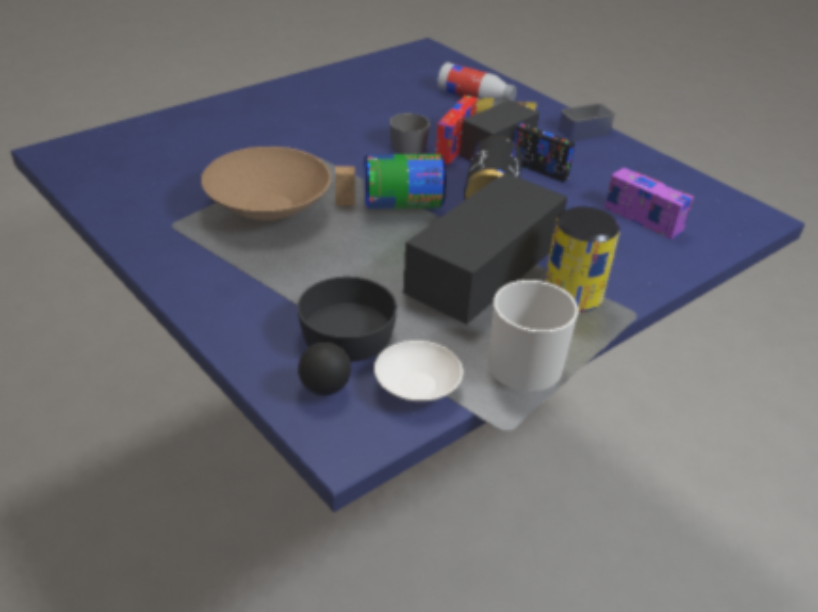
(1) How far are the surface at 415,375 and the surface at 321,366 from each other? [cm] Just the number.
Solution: 11.8
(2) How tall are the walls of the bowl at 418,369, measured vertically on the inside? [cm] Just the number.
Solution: 2.3
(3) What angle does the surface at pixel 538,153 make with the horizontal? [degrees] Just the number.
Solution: 90
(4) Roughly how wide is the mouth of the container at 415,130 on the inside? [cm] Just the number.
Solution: 5.9
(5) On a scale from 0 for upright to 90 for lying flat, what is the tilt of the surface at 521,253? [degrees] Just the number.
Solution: 0
